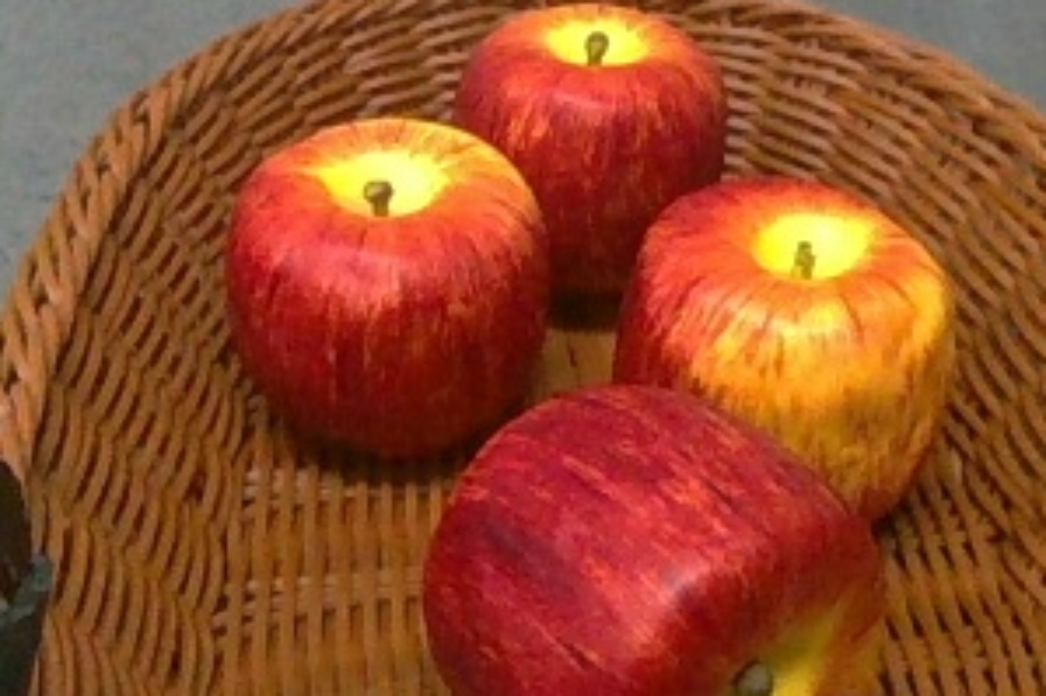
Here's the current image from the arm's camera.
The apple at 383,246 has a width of 6.7 centimetres.
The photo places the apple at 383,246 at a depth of 27.9 centimetres.
